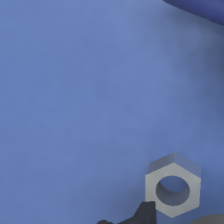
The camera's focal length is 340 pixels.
<question>Checking: how far is point <124, 185> from my camera right now?</question>
<answer>22.0cm</answer>
<question>Tell me the distance from the viewpoint to point <100, 164>.</question>
<answer>22.0cm</answer>
<question>Give the 3D distance separating point <109, 32> and the nut at <168, 197>.</question>
<answer>10.2cm</answer>
<question>How far does point <185, 220> sit from point <202, 205>?</question>
<answer>1.6cm</answer>
<question>the nut at <168, 197> or point <70, 222> nearer to camera</question>
<answer>the nut at <168, 197></answer>
<question>Point <8, 223> is it farther from camera than point <202, 205>?</question>
<answer>yes</answer>
<question>What distance separates point <109, 32> from the camera?</question>
<answer>19.5cm</answer>
